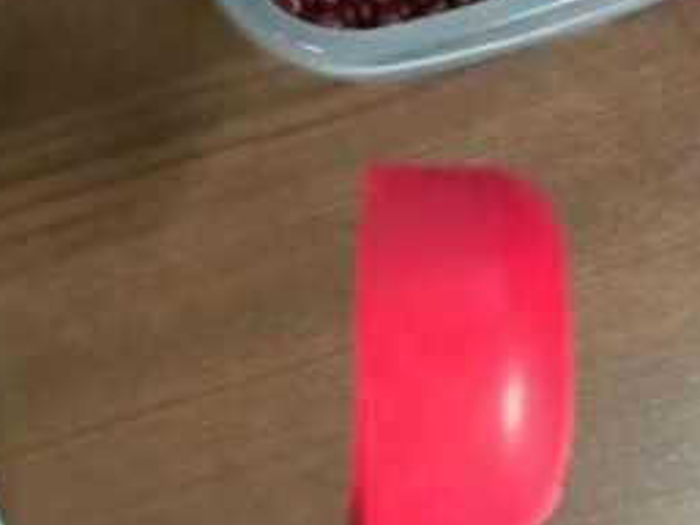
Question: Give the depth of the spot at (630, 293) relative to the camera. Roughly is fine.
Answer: 28 centimeters

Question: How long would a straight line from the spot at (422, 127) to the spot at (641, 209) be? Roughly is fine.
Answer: 7 centimeters

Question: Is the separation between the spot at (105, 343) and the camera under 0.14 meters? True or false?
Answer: false

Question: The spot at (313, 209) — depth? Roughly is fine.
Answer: 29 centimeters

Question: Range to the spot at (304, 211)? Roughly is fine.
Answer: 29 centimeters

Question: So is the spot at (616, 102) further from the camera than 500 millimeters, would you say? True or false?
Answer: false

